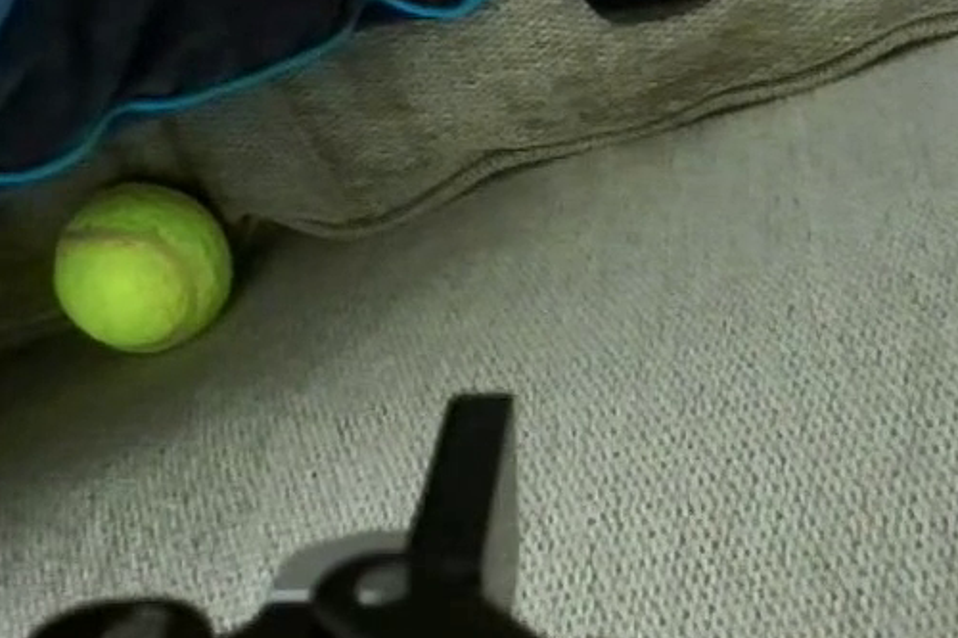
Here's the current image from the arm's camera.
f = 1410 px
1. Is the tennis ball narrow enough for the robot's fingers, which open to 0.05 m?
no
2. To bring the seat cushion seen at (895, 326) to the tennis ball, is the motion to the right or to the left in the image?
left
